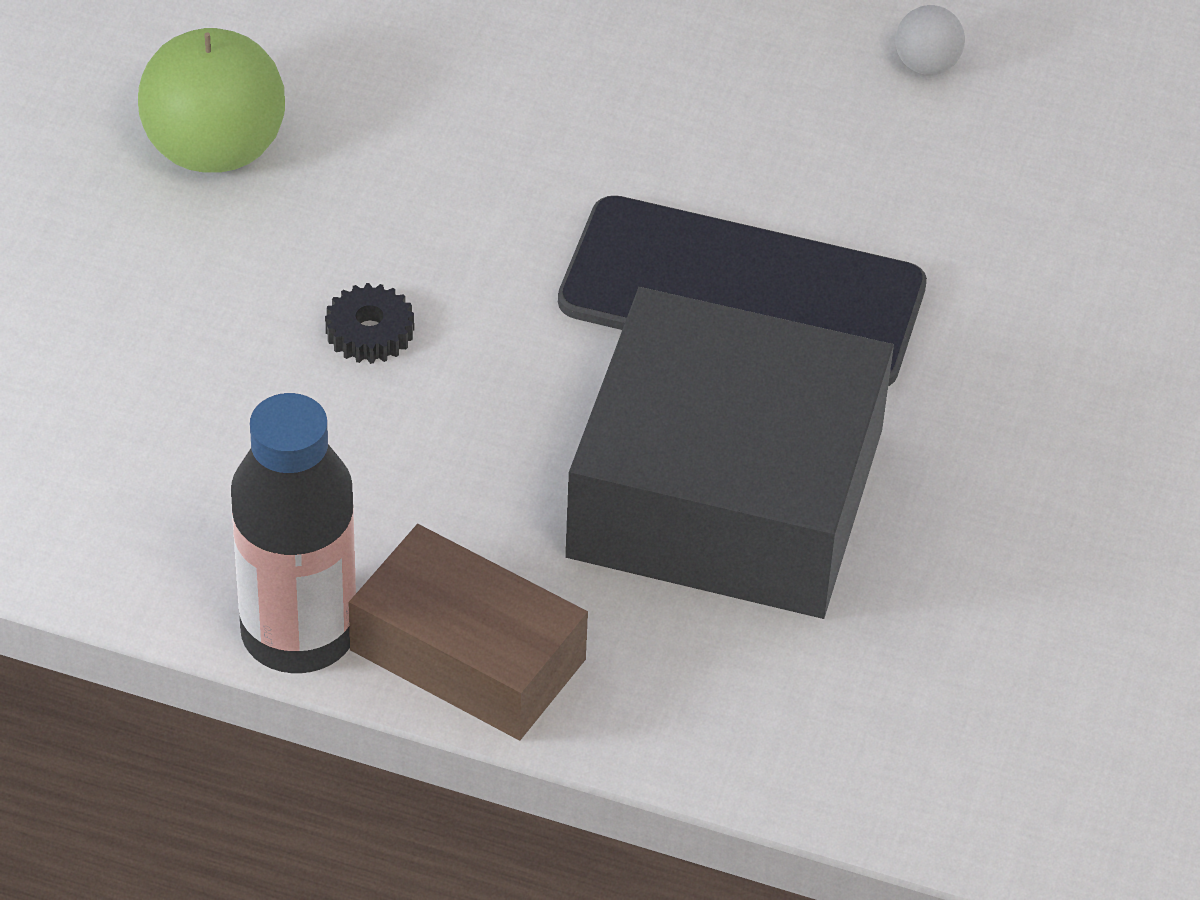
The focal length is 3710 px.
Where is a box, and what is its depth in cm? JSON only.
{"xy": [728, 452], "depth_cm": 152.7}
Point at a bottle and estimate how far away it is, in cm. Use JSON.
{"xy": [293, 538], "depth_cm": 145.2}
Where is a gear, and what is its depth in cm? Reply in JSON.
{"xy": [369, 309], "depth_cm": 164.1}
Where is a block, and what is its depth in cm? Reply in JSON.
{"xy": [468, 631], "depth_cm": 149.4}
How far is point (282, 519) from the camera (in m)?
1.45
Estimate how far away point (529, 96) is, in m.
1.74
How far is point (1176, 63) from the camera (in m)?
1.77
